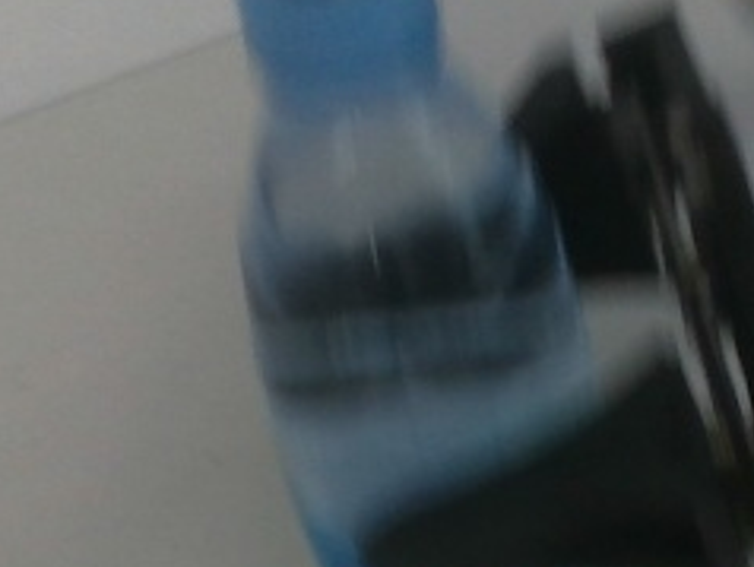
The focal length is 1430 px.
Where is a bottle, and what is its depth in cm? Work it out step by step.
Position in the image: (413, 296)
Edges: (251, 315), (557, 247)
Size in the image = sqrt((557 - 251)^2 + (315 - 247)^2) = 313 px
Real size ≈ 6.1 cm
Depth = focal length * real size / size in the image = 1430 * 6.1 / 313 = 27.9 cm
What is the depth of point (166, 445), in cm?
47.8
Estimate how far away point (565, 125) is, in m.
0.28
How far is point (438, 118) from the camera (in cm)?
26.9
